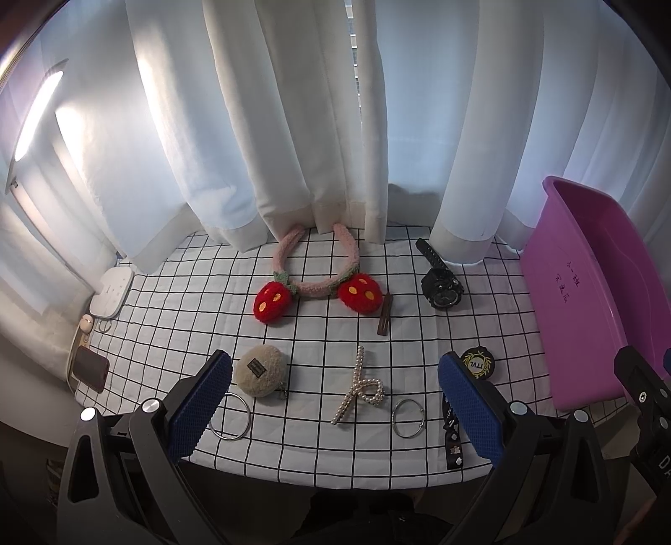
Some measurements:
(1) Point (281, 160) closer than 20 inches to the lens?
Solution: Yep
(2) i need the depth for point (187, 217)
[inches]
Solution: 19.9 inches
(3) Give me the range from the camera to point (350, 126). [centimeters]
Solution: 30.6 centimeters
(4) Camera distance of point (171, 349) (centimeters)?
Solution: 38.1 centimeters
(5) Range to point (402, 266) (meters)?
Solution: 0.437 meters
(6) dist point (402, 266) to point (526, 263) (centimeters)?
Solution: 24.9 centimeters
